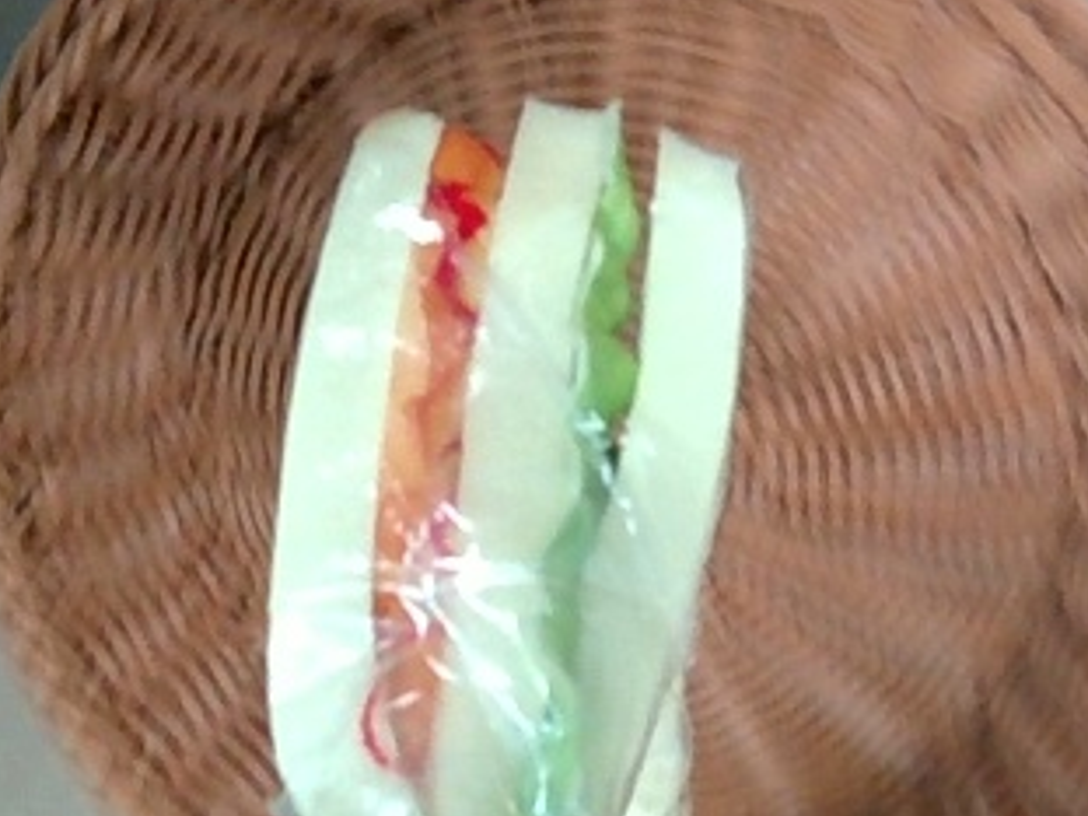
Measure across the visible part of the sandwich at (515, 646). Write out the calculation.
Physical size ≈ 4.9 cm
Endpoints: (266, 606), (680, 673)
Apparent size = sqrt((680 - 266)^2 + (673 - 606)^2) = 419 px
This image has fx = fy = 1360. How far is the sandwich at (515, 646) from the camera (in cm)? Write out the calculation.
Depth = focal length * physical size / apparent size = 1360 * 4.9 / 419 = 15.9 cm
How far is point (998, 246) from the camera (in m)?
0.285
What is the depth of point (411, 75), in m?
0.303
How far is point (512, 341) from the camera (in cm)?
17.5
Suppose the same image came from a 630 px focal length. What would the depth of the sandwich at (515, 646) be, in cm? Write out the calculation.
Depth = focal length * physical size / apparent size = 630 * 4.9 / 419 = 7.4 cm
